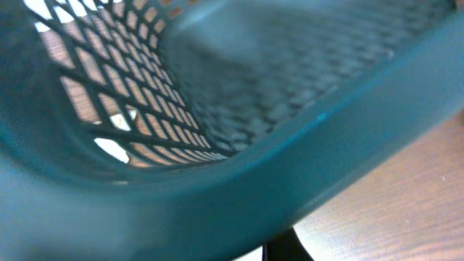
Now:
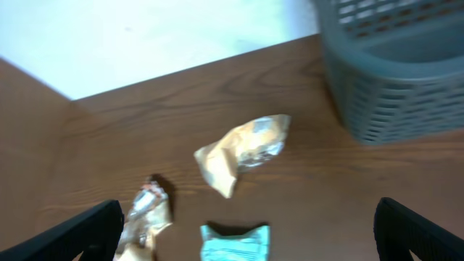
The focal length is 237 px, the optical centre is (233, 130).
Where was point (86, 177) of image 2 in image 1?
out of view
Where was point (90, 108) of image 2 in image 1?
out of view
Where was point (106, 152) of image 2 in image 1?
out of view
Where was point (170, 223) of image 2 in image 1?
out of view
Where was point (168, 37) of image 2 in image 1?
out of view
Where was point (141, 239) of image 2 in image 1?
out of view
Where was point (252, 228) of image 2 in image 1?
out of view
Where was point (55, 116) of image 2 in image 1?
out of view
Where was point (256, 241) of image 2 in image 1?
out of view
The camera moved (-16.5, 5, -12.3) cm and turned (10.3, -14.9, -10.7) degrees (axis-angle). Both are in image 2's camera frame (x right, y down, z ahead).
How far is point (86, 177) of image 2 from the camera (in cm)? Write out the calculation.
Match in image 1: out of view, so can't triangulate
Estimated depth ≈ 60.6 cm
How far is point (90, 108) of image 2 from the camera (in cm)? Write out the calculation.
Match in image 1: out of view, so can't triangulate
Estimated depth ≈ 71.9 cm
